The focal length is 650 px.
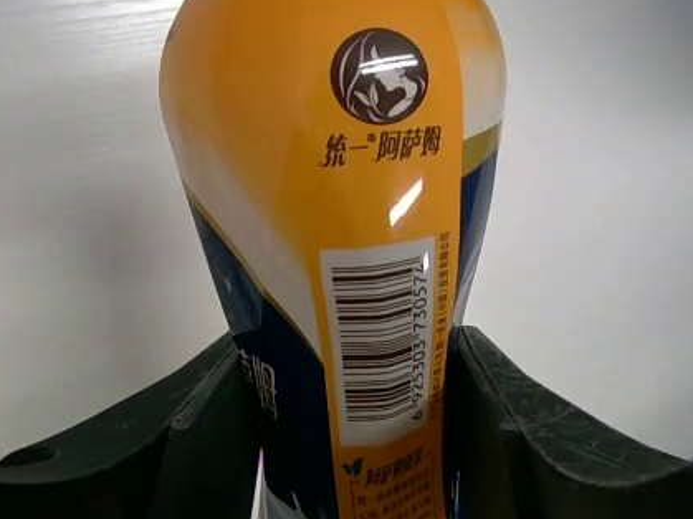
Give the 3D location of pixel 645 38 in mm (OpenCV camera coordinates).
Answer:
(162, -120, 341)

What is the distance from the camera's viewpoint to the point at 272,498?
12.1cm

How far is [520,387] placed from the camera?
100 millimetres

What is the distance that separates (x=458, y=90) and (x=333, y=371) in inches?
1.83

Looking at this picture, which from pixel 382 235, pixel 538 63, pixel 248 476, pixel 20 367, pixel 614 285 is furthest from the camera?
pixel 614 285

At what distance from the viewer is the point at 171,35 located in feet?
0.33

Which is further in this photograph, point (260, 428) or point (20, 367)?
point (20, 367)

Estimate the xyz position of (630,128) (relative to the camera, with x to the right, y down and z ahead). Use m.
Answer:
(0.156, -0.072, 0.345)

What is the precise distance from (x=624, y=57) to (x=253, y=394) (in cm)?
30.3

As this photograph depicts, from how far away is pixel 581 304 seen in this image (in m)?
0.35

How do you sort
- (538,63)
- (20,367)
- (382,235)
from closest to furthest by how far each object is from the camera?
1. (382,235)
2. (20,367)
3. (538,63)

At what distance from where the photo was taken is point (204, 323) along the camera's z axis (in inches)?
10.56

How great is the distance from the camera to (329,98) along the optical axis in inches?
3.43

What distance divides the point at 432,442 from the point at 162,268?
17.3 cm

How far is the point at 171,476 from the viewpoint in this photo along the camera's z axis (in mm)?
79

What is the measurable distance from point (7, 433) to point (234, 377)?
176 millimetres

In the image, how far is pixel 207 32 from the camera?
0.09 metres

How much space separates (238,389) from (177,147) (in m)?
0.04

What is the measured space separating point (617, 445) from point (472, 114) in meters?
0.05

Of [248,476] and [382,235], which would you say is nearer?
[382,235]

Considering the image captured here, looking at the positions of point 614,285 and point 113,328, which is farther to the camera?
point 614,285

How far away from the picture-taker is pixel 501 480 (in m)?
0.08

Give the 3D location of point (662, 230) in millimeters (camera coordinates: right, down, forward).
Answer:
(183, -17, 364)
